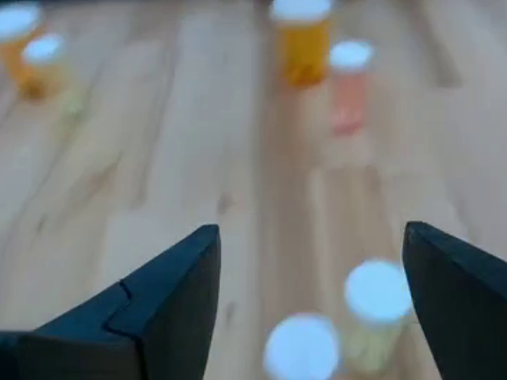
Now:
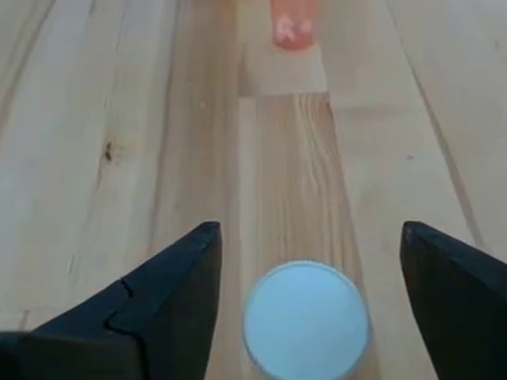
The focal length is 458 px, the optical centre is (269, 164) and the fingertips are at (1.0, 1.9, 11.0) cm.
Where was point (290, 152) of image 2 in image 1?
[351, 207]
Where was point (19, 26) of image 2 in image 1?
[147, 112]
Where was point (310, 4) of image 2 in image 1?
[360, 101]
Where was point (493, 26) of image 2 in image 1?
[494, 115]
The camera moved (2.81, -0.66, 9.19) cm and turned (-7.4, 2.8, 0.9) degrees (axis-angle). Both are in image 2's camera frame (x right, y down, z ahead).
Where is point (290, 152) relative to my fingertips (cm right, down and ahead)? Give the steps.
In image 1: (351, 207)
Lens distortion: small
With the camera's turn undone = (351, 207) rotated by (7.4, -2.8, -0.9) degrees = (328, 147)
Disparity in x = 328 - 290 = 38 px
Pixels from centre = 328 - 269 = 59 px
Depth = (focal length * move right - pixels from centre * move ahead) / disparity = (458 * 2.81 - 59 * 9.19) / 38 = (1286.98 - 542.21) / 38 = 744.77 / 38 = 19.6 cm
Right of the camera = (x - centre x) * depth / focal length = (290 - 269) * 19.6 / 458 = 0.9 cm
Down from the camera = (y - centre y) * depth / focal length = (152 - 164) * 19.6 / 458 = -0.5 cm
Offset = (right, down, depth) - fingertips = (0.9, -0.5, 19.6) - (1.0, 1.9, 11.0) = (-0.1, -2.4, 8.6) cm
Between the fingers? no
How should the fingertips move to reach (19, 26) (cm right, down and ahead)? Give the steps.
In image 1: (147, 112)
Lens distortion: small
With the camera's turn undone = (147, 112) rotated by (7.4, -2.8, -0.9) degrees = (118, 52)
Disparity in x = 118 - 19 = 99 px
Pixels from centre = 118 - 269 = -151 px
Depth = (focal length * move right - pixels from centre * move ahead) / disparity = (458 * 2.81 - (-151) * 9.19) / 99 = (1286.98 - (-1387.69)) / 99 = 2674.67 / 99 = 27.0 cm
Right of the camera ~ -14.9 cm
Down from the camera ~ -8.3 cm
Offset = (right, down, depth) - fingertips = (-14.9, -8.3, 27.0) - (1.0, 1.9, 11.0) = (-15.9, -10.2, 16.0) cm
Between the fingers? no
